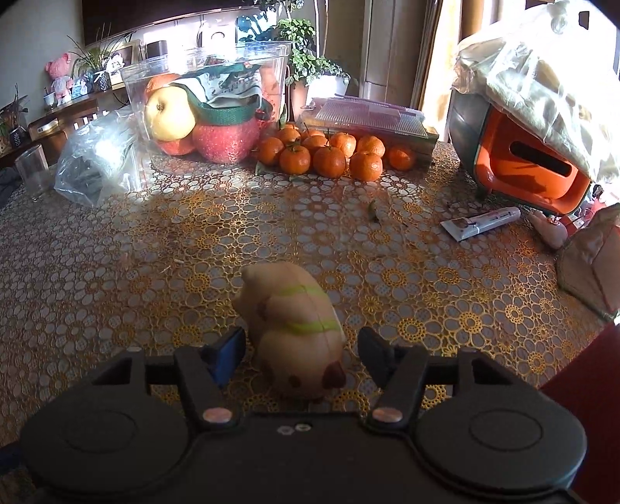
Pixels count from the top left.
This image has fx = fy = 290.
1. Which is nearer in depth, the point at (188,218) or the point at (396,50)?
The point at (188,218).
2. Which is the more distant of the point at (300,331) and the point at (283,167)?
The point at (283,167).
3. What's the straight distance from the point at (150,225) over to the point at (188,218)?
0.039 m.
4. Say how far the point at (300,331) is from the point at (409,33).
1.449 m.
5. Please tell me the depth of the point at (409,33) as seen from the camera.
0.946 m.
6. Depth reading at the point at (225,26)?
1.197 m.
